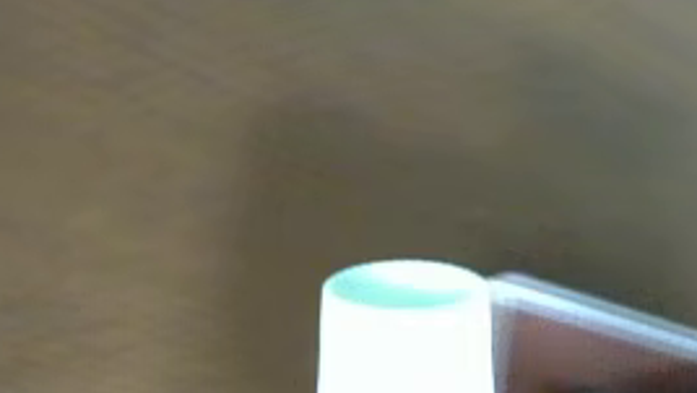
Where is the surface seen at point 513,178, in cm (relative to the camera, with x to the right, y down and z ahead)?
(7.1, -0.7, 35.8)

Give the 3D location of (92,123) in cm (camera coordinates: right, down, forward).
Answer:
(-8.7, -2.4, 29.9)

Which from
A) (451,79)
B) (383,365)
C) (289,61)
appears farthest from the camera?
(451,79)

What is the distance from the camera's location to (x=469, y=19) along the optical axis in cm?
38.0

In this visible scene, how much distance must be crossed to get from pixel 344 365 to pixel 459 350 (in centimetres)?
1.1

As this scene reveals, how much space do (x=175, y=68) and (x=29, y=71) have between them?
4.9 cm

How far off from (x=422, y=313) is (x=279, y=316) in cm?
22.5

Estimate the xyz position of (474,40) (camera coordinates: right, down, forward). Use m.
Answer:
(0.057, -0.069, 0.377)

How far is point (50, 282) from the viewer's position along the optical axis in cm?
27.5

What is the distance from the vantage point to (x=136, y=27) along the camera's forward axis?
0.318 meters

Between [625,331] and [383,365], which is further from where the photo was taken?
[625,331]

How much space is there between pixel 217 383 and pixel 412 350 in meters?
0.216

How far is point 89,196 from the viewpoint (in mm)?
289

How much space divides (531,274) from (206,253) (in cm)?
13.4

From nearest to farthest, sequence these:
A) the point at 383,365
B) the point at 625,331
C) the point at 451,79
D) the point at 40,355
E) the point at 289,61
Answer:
1. the point at 383,365
2. the point at 625,331
3. the point at 40,355
4. the point at 289,61
5. the point at 451,79

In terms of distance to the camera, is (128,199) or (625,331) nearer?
(625,331)

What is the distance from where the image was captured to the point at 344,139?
0.334 metres

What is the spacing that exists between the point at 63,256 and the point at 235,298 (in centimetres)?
5.7

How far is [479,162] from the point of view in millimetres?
355

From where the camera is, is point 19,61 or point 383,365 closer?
point 383,365

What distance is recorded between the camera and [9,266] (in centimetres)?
27.2

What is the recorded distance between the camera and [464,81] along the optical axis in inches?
14.40

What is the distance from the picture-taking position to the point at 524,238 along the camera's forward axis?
34.9 cm
